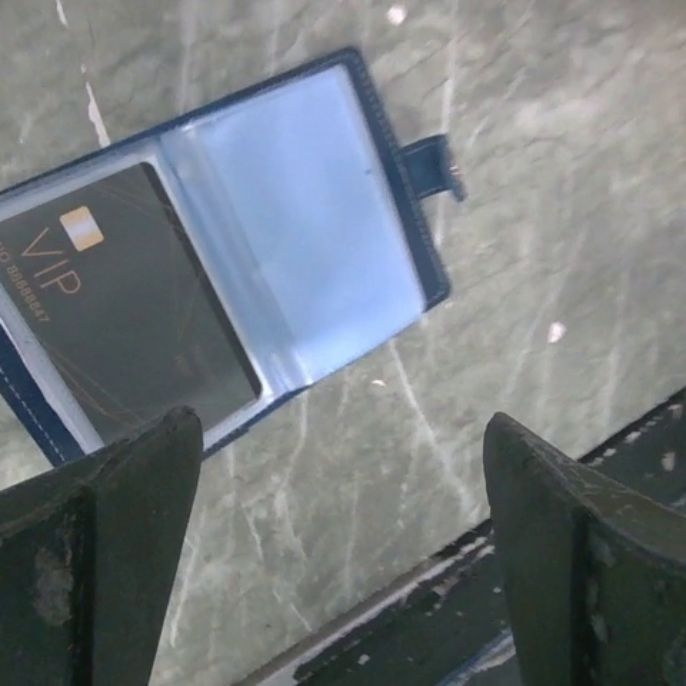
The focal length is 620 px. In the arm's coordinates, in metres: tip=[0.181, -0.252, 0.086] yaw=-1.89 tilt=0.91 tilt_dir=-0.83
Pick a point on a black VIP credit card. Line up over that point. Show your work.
Black VIP credit card: pixel (92, 257)
Going straight down, the gripper lands at: (232, 373)
Offset right in the picture: about -0.043 m
Offset up in the picture: about 0.038 m
Picture right, in the arm's axes = (cos(yaw), sin(yaw)) = (cos(-1.89), sin(-1.89)) = (-0.314, -0.949)
Picture up, in the arm's axes = (-sin(yaw), cos(yaw)) = (0.949, -0.314)
Move = offset right * picture right + offset up * picture up = -0.043 * (-0.314, -0.949) + 0.038 * (0.949, -0.314) = (0.050, 0.029) m
Target = tip + move = (0.181, -0.252) + (0.050, 0.029) = (0.231, -0.223) m
Length of the move = sqrt(0.050^2 + 0.029^2) = 0.058 m
Already lined up (within 0.02 m)? 0.058 >= 0.02, so no
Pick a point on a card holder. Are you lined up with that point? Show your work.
Card holder: pixel (235, 225)
Going straight down, the gripper lands at: (232, 373)
Offset right in the picture: about 0.000 m
Offset up in the picture: about 0.050 m
Picture right, in the arm's axes = (cos(yaw), sin(yaw)) = (cos(-1.89), sin(-1.89)) = (-0.314, -0.949)
Picture up, in the arm's axes = (-sin(yaw), cos(yaw)) = (0.949, -0.314)
Move = offset right * picture right + offset up * picture up = 0.000 * (-0.314, -0.949) + 0.050 * (0.949, -0.314) = (0.047, -0.016) m
Target = tip + move = (0.181, -0.252) + (0.047, -0.016) = (0.228, -0.268) m
Length of the move = sqrt(0.047^2 + (-0.016)^2) = 0.050 m
Lined up (within 0.02 m)? 0.050 >= 0.02, so no
